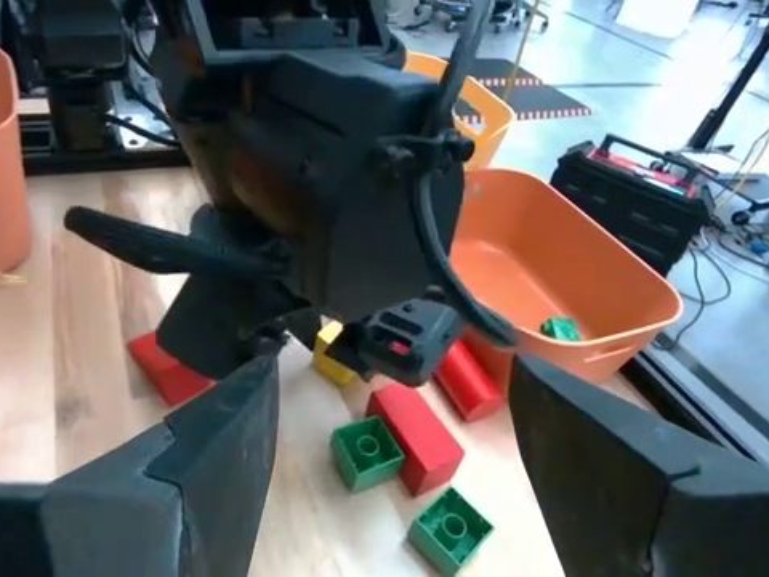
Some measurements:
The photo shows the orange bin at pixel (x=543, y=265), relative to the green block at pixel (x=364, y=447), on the right.
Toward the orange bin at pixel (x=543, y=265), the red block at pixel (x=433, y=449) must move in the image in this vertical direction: up.
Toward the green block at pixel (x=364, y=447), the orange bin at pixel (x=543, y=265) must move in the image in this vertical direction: down.
